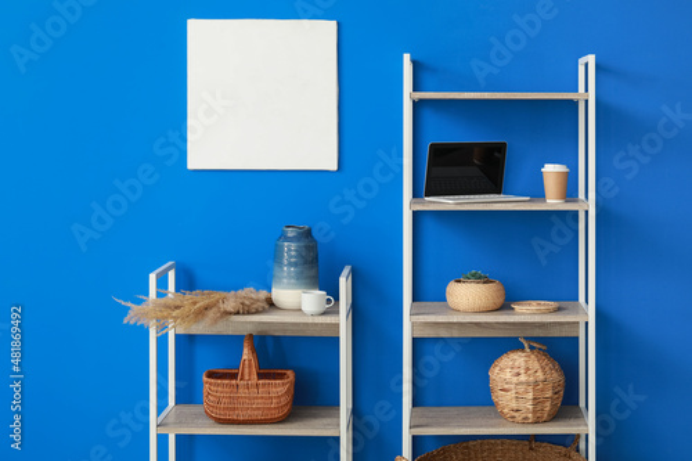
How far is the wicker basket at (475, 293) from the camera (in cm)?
257.6
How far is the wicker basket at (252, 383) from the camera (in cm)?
258.4
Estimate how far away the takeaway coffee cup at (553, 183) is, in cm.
258.4
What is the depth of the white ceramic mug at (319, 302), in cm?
253.5
